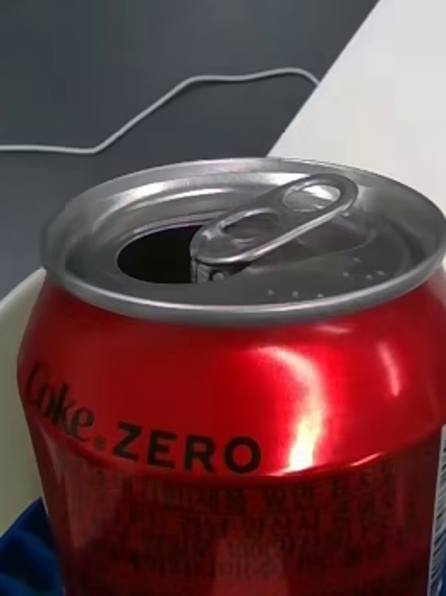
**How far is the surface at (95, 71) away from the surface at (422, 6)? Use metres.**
0.902 metres

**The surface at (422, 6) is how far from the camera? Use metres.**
0.540 metres

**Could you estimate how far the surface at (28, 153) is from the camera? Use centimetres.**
129.4 centimetres

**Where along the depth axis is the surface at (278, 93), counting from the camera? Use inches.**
51.5 inches

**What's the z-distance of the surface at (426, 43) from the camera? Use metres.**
0.533 metres

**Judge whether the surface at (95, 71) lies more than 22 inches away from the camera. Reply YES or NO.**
YES

